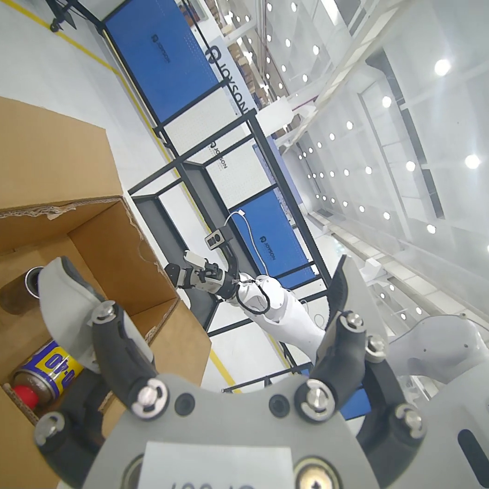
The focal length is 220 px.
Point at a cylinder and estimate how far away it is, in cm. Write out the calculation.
Location: (20, 291)
Edges: (15, 278), (35, 307)
Size in pixels = sqrt((35 - 15)^2 + (307 - 278)^2) = 35 px
Real size ≈ 4.8 cm
Depth = focal length * real size / size in pixels = 220 * 4.8 / 35 = 30.2 cm
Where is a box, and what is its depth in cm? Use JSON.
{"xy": [20, 152], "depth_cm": 23.6}
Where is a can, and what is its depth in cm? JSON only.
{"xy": [45, 371], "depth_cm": 26.7}
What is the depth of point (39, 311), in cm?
34.2
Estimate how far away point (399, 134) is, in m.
3.35
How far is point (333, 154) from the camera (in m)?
5.24
